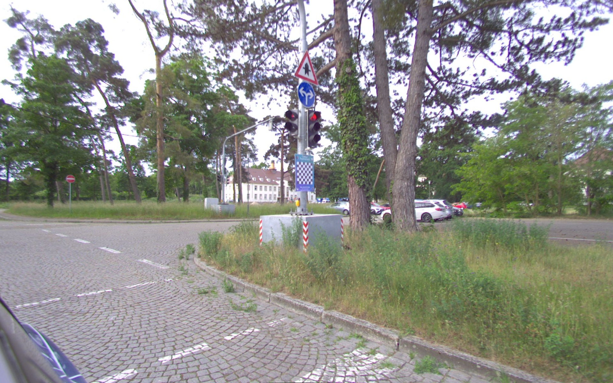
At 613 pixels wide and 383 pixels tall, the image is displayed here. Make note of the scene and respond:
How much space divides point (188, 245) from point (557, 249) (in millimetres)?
10387

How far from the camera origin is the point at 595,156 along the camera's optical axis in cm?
2180

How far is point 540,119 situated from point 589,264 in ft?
83.5

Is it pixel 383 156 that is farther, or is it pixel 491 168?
pixel 491 168

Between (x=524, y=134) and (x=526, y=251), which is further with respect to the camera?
(x=524, y=134)

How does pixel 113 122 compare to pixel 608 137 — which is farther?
pixel 113 122

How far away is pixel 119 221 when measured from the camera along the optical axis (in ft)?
77.7

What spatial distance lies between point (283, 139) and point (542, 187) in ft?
89.9

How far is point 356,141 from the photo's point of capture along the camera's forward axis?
9930 mm

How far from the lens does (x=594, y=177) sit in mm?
23153

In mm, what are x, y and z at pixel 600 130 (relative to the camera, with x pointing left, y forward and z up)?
(-20694, 22102, 4058)

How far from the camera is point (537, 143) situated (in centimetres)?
2557

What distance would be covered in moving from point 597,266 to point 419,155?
5.38m

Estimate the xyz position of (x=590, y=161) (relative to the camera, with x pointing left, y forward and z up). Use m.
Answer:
(-21.52, 23.71, 2.11)

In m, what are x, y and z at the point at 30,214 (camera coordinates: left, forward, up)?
(24.24, 28.45, -2.12)

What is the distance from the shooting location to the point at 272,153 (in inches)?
1657

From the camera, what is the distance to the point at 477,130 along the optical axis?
14.2 metres

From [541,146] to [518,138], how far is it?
5403mm

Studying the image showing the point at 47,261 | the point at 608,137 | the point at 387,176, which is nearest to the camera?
the point at 47,261

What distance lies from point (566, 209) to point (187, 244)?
27640 millimetres

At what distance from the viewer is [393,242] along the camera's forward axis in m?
6.49

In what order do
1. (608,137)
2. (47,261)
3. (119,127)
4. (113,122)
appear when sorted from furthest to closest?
(119,127)
(113,122)
(608,137)
(47,261)

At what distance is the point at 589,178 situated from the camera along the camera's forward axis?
22.5 meters
